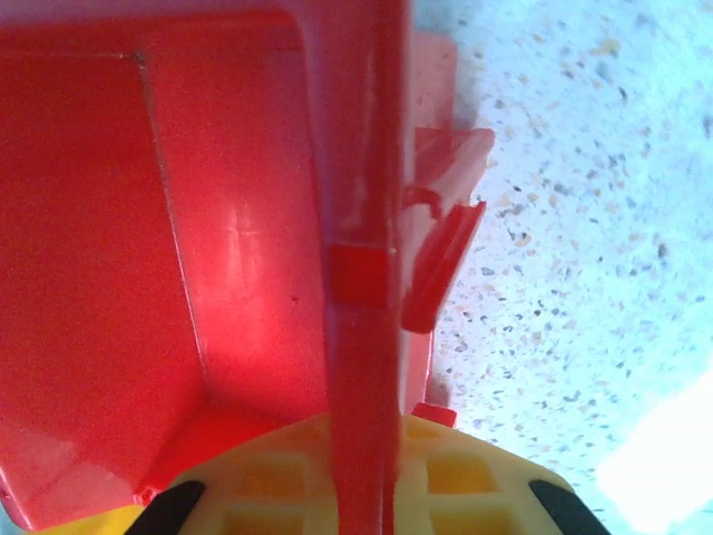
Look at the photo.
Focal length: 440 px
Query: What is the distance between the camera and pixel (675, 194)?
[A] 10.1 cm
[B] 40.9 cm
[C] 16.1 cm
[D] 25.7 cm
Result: [A] 10.1 cm
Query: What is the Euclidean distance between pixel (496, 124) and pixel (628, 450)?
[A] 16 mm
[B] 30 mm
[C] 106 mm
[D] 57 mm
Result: [C] 106 mm
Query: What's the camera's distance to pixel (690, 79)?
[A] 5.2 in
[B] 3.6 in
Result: [B] 3.6 in
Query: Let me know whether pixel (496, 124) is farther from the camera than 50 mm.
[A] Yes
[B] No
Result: [A] Yes
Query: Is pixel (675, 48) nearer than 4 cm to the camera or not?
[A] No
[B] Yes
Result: [A] No
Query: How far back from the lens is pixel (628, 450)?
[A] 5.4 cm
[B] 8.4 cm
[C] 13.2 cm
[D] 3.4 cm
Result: [C] 13.2 cm
